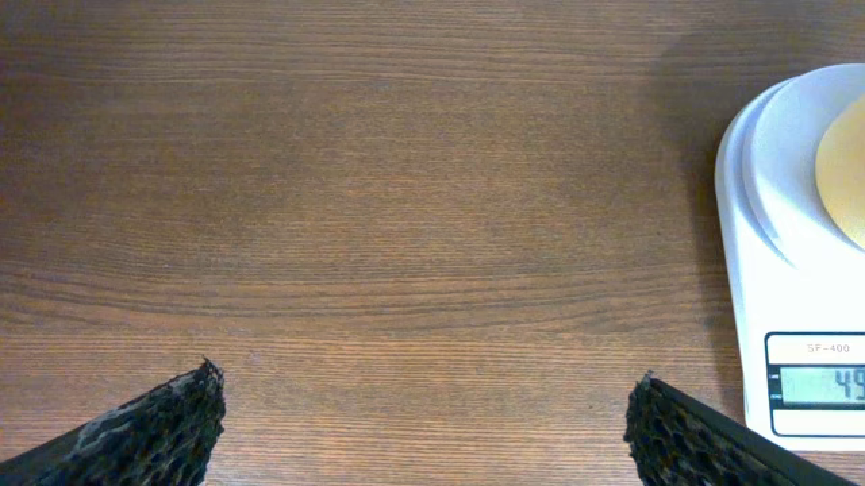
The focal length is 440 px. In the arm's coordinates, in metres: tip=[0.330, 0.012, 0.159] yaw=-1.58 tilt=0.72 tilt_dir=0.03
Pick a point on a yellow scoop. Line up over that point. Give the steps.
Yellow scoop: pixel (839, 169)
Where the gripper would land: (440, 376)
Error right in the image ≈ 0.201 m
Error up in the image ≈ 0.104 m
Image right, in the arm's axes = (cos(yaw), sin(yaw)) = (cos(-1.58), sin(-1.58)) = (-0.009, -1.000)
Image up, in the arm's axes = (-sin(yaw), cos(yaw)) = (1.000, -0.009)
Move = error right × image right + error up × image up = 0.201 × (-0.009, -1.000) + 0.104 × (1.000, -0.009) = (0.102, -0.202) m
Goal = tip + move = (0.330, 0.012) + (0.102, -0.202) = (0.432, -0.190) m
Length of the move = √(0.102² + (-0.202)²) = 0.226 m
Lined up before moving (within 0.02 m)? 0.226 ≥ 0.02, so no
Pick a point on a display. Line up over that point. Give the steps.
Display: pixel (812, 384)
Where the gripper would land: (440, 376)
Error right in the image ≈ 0.202 m
Error up in the image ≈ -0.001 m
Image right, in the arm's axes = (cos(yaw), sin(yaw)) = (cos(-1.58), sin(-1.58)) = (-0.009, -1.000)
Image up, in the arm's axes = (-sin(yaw), cos(yaw)) = (1.000, -0.009)
Move = error right × image right + error up × image up = 0.202 × (-0.009, -1.000) + (-0.001) × (1.000, -0.009) = (-0.003, -0.202) m
Goal = tip + move = (0.330, 0.012) + (-0.003, -0.202) = (0.327, -0.190) m
Length of the move = √((-0.003)² + (-0.202)²) = 0.202 m
Lined up before moving (within 0.02 m)? 0.202 ≥ 0.02, so no
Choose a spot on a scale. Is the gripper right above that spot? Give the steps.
Scale: pixel (794, 257)
Where the gripper would land: (440, 376)
Error right in the image ≈ 0.195 m
Error up in the image ≈ 0.066 m
Image right, in the arm's axes = (cos(yaw), sin(yaw)) = (cos(-1.58), sin(-1.58)) = (-0.009, -1.000)
Image up, in the arm's axes = (-sin(yaw), cos(yaw)) = (1.000, -0.009)
Move = error right × image right + error up × image up = 0.195 × (-0.009, -1.000) + 0.066 × (1.000, -0.009) = (0.064, -0.196) m
Goal = tip + move = (0.330, 0.012) + (0.064, -0.196) = (0.394, -0.184) m
Length of the move = √(0.064² + (-0.196)²) = 0.206 m
Lined up (within 0.02 m)? 0.206 ≥ 0.02, so no
